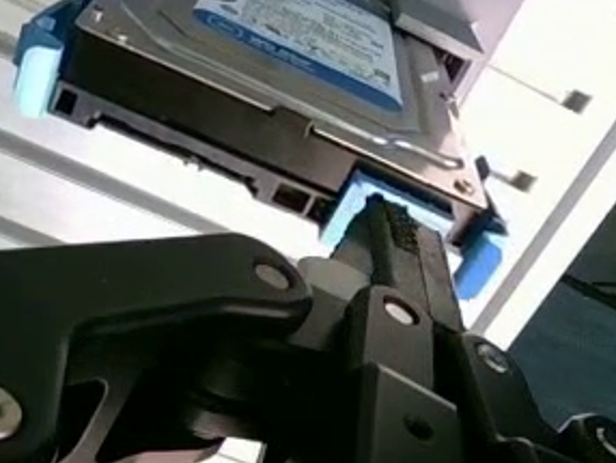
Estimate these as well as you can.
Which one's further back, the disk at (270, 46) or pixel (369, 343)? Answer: The disk at (270, 46) is deeper.
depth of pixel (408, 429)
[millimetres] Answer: Approximately 96 millimetres.
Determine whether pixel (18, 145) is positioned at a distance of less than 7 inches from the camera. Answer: no
